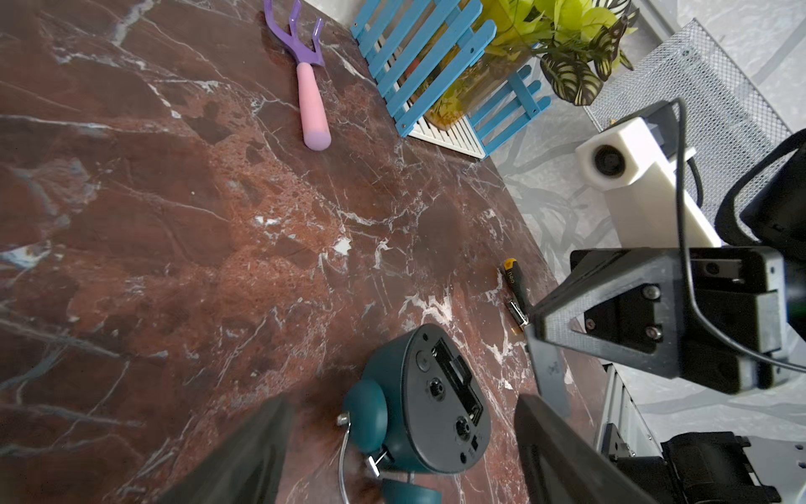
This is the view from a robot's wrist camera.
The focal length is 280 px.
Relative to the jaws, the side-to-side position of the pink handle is 8.7 centimeters to the left.
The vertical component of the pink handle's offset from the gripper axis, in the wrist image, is 7.8 centimeters up.
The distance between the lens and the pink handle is 27.5 centimeters.
